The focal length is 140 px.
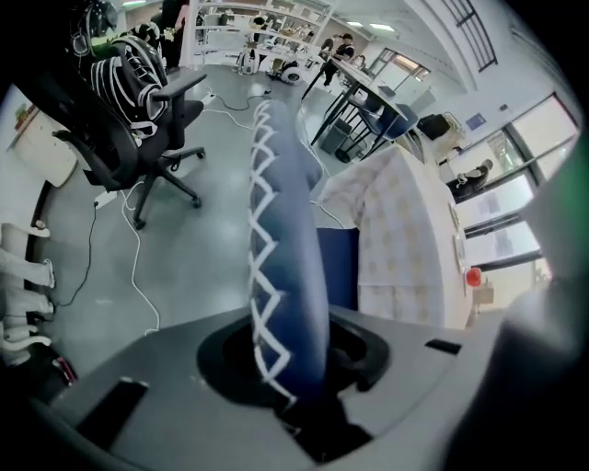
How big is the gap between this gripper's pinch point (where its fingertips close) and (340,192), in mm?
556

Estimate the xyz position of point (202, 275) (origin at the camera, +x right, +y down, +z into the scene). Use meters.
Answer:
(-0.500, 0.224, 0.674)

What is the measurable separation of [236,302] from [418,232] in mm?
852

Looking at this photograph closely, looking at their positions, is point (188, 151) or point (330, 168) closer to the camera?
point (188, 151)

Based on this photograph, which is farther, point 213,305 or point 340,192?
point 213,305

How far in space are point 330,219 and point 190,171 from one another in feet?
3.591

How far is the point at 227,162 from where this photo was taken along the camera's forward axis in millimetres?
889

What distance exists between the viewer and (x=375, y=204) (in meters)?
0.413

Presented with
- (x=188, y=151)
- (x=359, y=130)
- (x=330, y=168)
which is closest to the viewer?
(x=188, y=151)

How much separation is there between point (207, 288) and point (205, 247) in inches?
8.97

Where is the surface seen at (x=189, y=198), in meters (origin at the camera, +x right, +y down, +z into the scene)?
(-0.647, -0.234, 0.738)

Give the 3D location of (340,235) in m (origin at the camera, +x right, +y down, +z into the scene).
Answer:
(0.190, -0.001, 0.523)

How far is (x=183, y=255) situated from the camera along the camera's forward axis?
660mm

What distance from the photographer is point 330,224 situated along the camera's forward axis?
1.058m

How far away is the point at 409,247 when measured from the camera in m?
0.297

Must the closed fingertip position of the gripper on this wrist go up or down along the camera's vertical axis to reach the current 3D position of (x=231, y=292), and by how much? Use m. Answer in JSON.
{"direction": "down", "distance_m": 0.266}

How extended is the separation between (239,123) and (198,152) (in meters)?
0.569

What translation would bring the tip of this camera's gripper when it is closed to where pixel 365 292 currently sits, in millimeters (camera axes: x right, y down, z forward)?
(265, 158, 348)

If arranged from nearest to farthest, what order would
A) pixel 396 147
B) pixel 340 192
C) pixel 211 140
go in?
pixel 396 147 < pixel 340 192 < pixel 211 140

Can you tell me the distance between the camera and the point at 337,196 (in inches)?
23.55

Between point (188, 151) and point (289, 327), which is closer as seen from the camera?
point (289, 327)

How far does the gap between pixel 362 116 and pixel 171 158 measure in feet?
5.556

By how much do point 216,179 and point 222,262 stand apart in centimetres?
55.2

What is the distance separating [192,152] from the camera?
2.275 ft

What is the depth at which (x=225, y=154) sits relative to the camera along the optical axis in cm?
89.9

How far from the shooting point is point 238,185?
0.876m

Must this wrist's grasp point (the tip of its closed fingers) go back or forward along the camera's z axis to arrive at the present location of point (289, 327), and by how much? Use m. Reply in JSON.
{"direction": "back", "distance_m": 0.049}
